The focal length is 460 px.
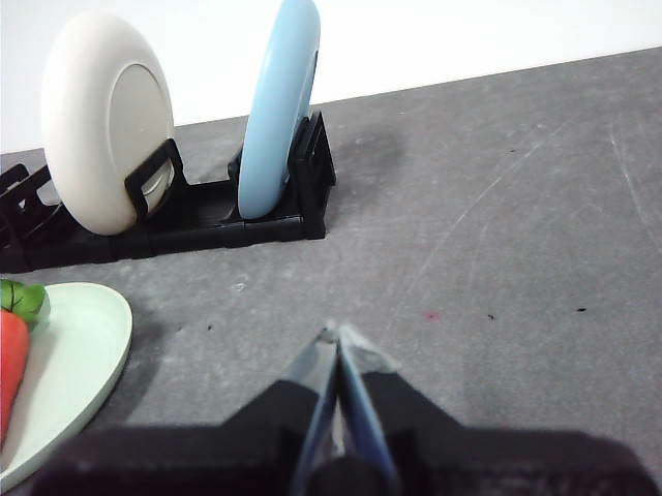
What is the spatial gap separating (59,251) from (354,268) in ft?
0.959

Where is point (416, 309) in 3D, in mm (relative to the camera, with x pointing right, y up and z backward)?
(52, -42, -312)

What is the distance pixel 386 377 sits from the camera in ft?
0.322

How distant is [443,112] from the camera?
23.96 inches

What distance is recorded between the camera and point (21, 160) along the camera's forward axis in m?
0.814

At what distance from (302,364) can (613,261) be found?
0.928 ft

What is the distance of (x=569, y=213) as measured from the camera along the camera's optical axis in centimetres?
36.7

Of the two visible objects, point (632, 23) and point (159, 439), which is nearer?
point (159, 439)

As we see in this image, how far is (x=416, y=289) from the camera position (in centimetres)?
32.8

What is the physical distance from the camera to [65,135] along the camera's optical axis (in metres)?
0.342

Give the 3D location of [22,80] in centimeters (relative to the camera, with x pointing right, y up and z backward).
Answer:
(-53.1, 28.0, -78.1)

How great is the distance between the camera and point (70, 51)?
0.337 meters

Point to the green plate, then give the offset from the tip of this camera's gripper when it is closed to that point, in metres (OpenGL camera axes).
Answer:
(72, 352), offset (-0.192, -0.051, -0.205)

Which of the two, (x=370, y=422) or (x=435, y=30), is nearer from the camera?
(x=370, y=422)

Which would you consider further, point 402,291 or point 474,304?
point 402,291

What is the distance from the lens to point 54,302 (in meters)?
0.376

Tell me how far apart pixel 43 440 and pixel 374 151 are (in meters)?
0.416

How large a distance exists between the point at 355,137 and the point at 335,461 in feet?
1.745
